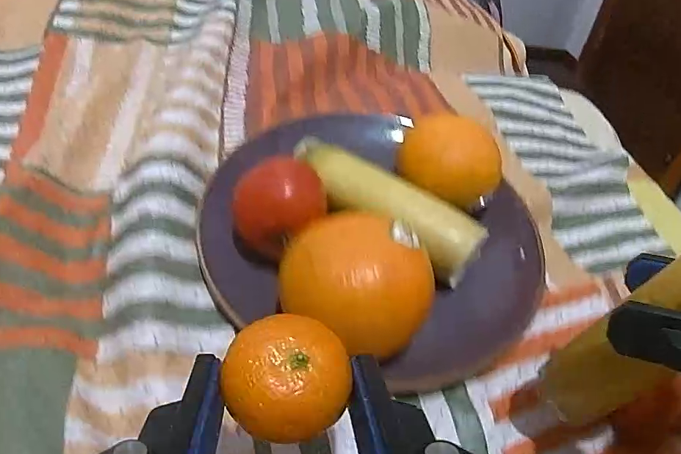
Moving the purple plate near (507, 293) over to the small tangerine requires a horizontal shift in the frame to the left.
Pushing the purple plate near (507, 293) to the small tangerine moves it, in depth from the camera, closer
